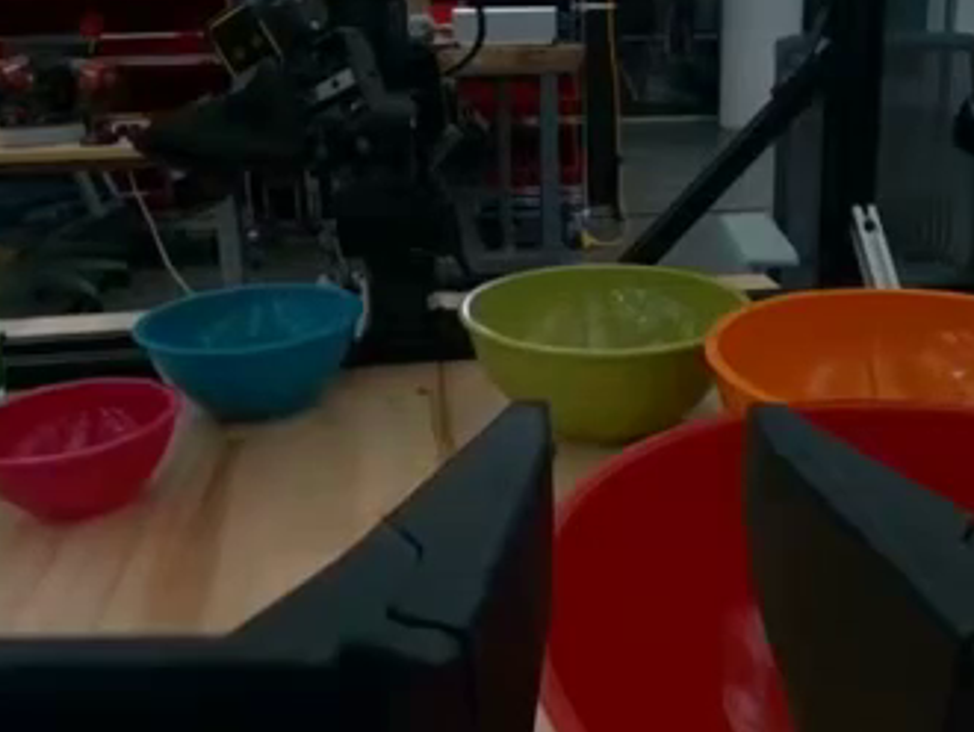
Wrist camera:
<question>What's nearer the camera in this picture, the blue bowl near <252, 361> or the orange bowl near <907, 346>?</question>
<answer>orange bowl</answer>
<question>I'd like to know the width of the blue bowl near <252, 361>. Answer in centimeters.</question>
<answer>12.2</answer>
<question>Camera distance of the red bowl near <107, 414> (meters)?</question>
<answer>0.576</answer>
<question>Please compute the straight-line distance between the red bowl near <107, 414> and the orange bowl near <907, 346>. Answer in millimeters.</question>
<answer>472</answer>
